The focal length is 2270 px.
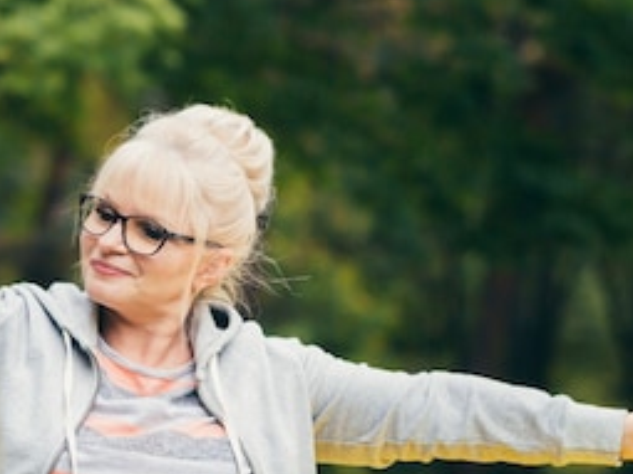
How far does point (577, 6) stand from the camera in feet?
53.4

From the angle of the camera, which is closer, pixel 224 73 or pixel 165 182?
pixel 165 182

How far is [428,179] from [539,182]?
0.83 meters

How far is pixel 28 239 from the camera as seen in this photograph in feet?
58.3

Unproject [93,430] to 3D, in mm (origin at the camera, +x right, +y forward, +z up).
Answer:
(-445, 4510, -386)

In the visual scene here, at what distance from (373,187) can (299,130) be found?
0.97m

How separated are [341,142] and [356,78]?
20.0 inches

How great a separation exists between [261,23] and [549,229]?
2.63 m

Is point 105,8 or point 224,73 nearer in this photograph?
point 105,8

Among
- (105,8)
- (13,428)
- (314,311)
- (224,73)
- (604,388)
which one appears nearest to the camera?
(13,428)

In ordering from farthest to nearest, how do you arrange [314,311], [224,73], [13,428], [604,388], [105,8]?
[604,388] > [314,311] > [224,73] > [105,8] > [13,428]

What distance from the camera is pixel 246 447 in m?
4.56

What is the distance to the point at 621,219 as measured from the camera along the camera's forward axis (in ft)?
55.6

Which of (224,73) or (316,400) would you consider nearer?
(316,400)

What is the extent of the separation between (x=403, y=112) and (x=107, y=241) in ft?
41.3

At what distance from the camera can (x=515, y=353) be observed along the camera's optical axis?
2371 cm

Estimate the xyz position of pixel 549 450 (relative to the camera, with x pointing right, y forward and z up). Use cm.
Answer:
(48, 468, -44)

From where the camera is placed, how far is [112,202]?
4.68 metres

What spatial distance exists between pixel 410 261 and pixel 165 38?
30.0 feet

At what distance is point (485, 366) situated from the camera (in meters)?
19.8

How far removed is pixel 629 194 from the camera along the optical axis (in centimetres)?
1713

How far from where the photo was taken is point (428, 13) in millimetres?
16670

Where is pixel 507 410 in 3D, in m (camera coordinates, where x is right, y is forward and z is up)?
(0.39, 4.69, -0.36)
